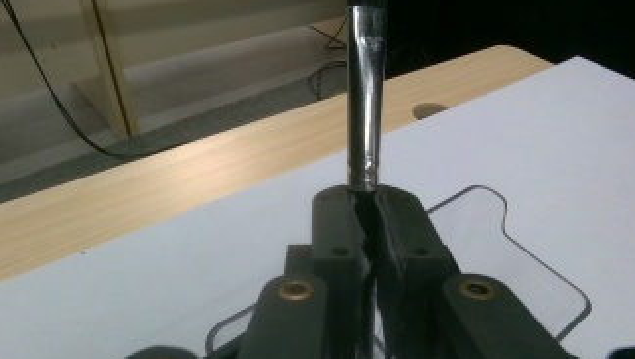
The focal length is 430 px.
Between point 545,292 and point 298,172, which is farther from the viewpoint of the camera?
point 298,172

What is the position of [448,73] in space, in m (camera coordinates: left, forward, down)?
(-0.163, 0.532, -0.131)

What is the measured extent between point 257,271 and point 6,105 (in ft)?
5.648

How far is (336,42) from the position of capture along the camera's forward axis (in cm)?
213.9

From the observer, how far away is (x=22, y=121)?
4.877 ft

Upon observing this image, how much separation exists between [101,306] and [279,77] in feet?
5.646

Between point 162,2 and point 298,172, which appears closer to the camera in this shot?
point 298,172

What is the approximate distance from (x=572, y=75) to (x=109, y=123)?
54.98 inches

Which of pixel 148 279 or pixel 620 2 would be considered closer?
pixel 148 279

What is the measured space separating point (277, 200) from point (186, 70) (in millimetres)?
1697

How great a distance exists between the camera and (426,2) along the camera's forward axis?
4.569 ft

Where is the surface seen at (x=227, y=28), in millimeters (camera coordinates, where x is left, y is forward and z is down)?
(305, 1468, -512)

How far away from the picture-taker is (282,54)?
2047mm

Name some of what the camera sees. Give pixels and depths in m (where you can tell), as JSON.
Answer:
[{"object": "brush handle", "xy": [361, 85]}, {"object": "box", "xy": [551, 275], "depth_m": 0.163}]

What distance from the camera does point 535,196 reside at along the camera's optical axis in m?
0.332

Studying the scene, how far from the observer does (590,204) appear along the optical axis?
33.0 cm

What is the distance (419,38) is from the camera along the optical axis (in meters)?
1.469

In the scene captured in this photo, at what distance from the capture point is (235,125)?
1.572m
